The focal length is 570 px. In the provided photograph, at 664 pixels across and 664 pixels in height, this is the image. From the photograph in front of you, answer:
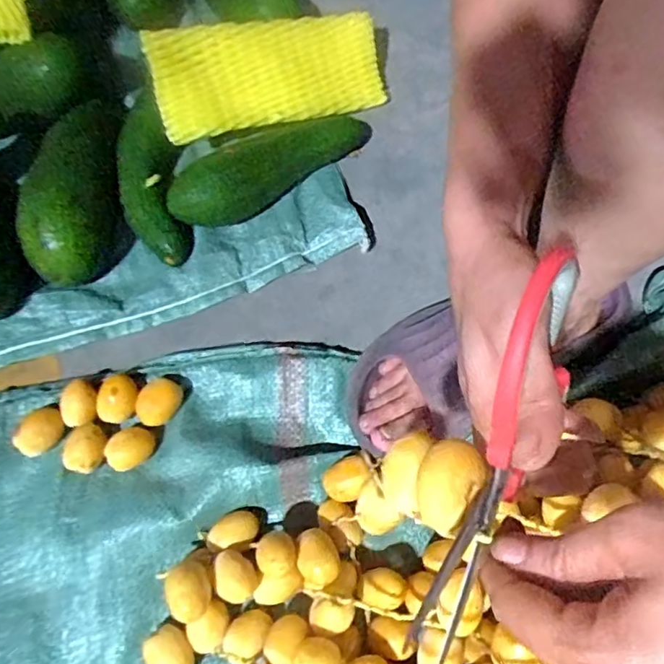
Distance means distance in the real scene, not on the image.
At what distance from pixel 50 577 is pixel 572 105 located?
46.2cm

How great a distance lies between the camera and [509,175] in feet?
0.920

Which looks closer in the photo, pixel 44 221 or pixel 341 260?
pixel 44 221

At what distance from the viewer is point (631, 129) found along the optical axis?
23.6cm

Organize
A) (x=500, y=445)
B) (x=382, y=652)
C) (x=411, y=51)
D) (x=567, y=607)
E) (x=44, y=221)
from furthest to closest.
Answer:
(x=411, y=51) > (x=44, y=221) > (x=382, y=652) > (x=500, y=445) > (x=567, y=607)

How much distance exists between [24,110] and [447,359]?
0.442m

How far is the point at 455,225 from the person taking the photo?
0.911ft

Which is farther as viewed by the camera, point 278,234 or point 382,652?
point 278,234

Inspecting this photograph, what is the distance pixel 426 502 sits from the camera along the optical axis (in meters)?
0.263

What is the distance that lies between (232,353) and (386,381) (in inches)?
5.33

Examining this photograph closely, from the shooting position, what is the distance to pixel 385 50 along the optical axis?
61.7 cm

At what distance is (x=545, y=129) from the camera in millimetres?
289

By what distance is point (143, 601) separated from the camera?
431 mm

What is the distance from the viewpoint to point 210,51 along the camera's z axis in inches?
20.31

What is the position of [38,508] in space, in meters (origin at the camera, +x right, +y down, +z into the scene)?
(-0.229, 0.138, 0.448)

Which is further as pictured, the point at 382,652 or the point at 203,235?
the point at 203,235

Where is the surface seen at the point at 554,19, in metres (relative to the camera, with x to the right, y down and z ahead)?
(0.108, -0.152, 0.278)

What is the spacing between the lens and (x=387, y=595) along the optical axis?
1.332ft

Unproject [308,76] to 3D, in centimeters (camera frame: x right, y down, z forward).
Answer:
(-2.3, -24.9, 55.6)

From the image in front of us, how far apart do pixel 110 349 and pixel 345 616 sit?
296mm

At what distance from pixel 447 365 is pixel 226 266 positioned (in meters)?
0.222

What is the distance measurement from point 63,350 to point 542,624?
0.442m

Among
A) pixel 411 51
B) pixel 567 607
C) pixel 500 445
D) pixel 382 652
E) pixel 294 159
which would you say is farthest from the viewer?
pixel 411 51
